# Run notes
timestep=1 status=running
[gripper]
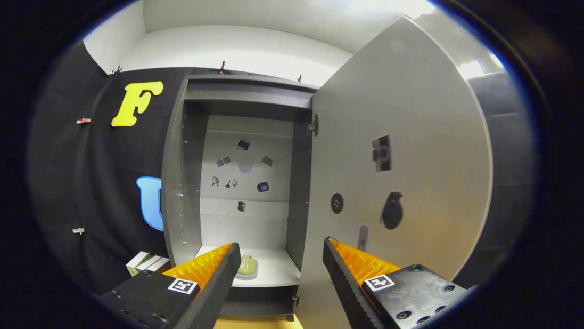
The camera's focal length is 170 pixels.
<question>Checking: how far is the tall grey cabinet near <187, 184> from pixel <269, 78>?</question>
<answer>About 0.412 m</answer>
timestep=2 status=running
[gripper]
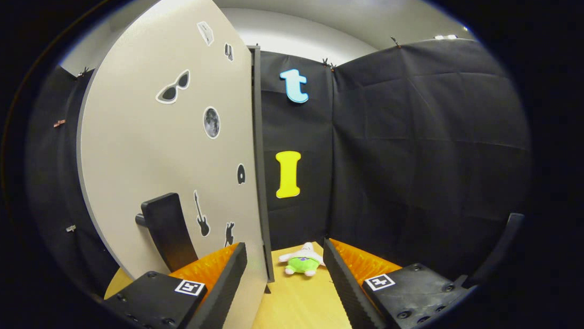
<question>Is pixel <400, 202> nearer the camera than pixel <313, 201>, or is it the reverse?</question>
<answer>Pixel <400, 202></answer>
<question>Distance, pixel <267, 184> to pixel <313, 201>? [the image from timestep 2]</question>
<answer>About 0.398 m</answer>
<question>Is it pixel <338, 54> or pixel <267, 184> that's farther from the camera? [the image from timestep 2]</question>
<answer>Pixel <338, 54></answer>
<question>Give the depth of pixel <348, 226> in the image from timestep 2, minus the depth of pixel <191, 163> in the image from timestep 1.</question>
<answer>0.716 m</answer>
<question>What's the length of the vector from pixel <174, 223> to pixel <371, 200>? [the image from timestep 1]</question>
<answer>About 0.427 m</answer>
